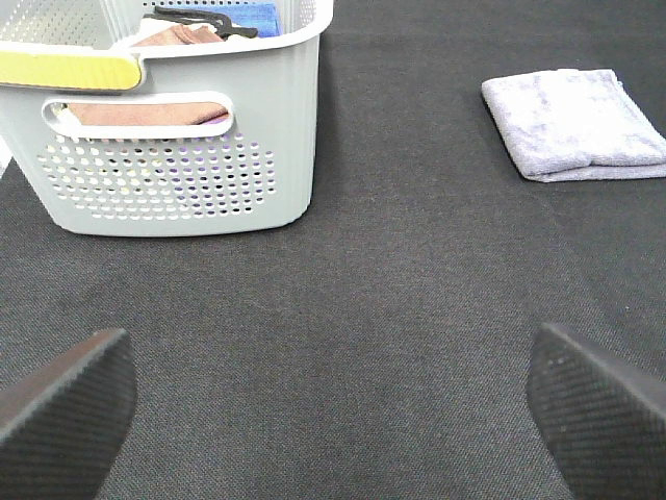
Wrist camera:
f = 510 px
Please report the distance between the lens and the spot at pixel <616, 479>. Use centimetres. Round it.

9cm.

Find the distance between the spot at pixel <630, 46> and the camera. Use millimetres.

641mm.

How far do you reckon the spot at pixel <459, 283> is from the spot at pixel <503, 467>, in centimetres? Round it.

14cm.

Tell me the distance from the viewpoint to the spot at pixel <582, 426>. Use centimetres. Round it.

9cm.

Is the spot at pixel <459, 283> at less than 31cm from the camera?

No.

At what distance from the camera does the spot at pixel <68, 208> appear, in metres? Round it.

0.40m.

